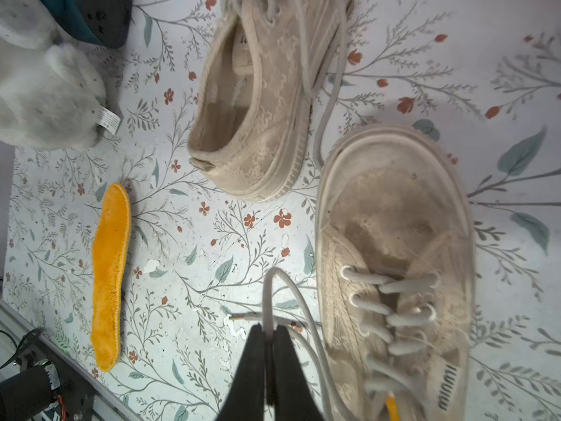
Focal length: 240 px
<question>To nest the shoe at (273, 44) onto the beige sneaker at (394, 222), which horizontal direction must the shoe at (273, 44) move as the camera sees it: left or right?</question>
<answer>Right.</answer>
<question>In an upside-down mirrored copy of this picture, flipped only top to bottom, which half holds the orange furry insole at (112, 237): left or right?</question>
<answer>Left.</answer>
<question>In standard image coordinates, where y grows downward, which of the beige sneaker at (394, 222) or the shoe at (273, 44) has the larger y value?</question>
<answer>The beige sneaker.</answer>
<question>If tape were laid horizontally from the left edge of the picture, which would it reach using less tape, the shoe at (273, 44) or the orange furry insole at (112, 237)?</question>
<answer>The orange furry insole.</answer>
<question>Suppose the robot wants the beige sneaker at (394, 222) to leave its view as fast as possible. Should it rotate the camera right or left?</question>
<answer>Left.</answer>
